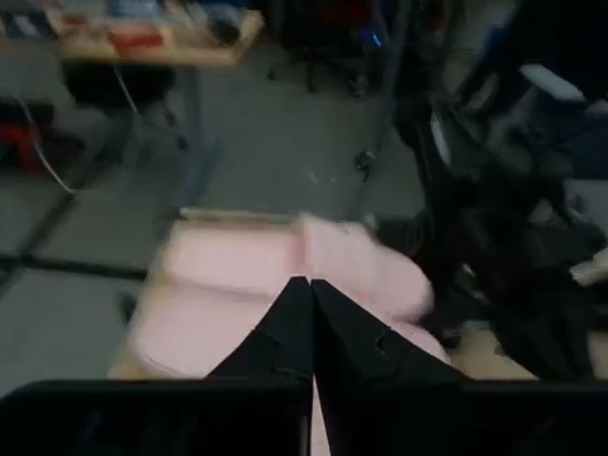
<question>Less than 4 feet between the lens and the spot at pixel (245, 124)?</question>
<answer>No.</answer>
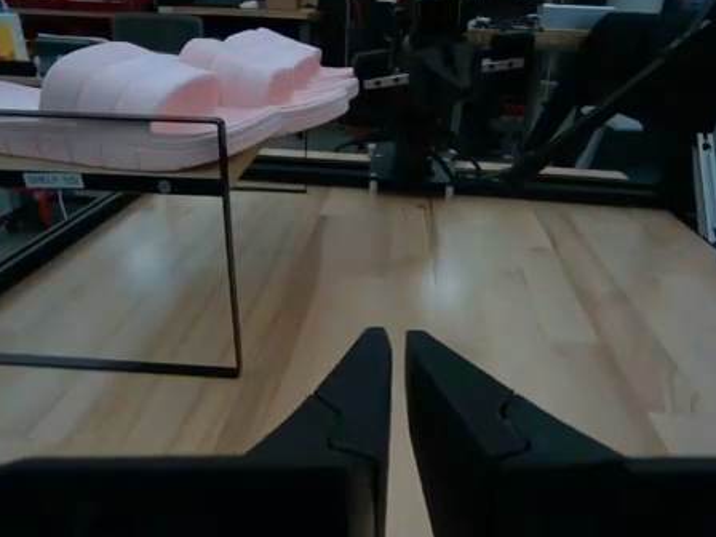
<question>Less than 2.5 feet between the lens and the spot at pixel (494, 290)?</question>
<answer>Yes.</answer>
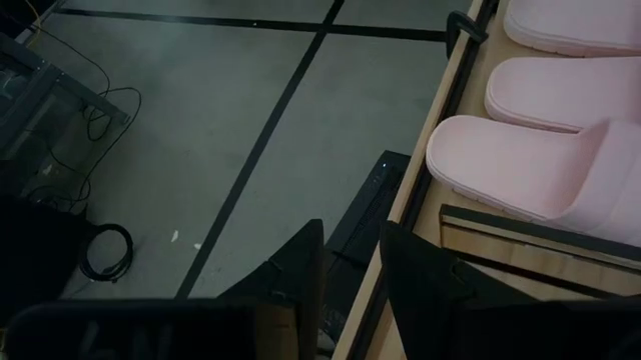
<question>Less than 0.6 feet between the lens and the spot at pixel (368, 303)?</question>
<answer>No.</answer>
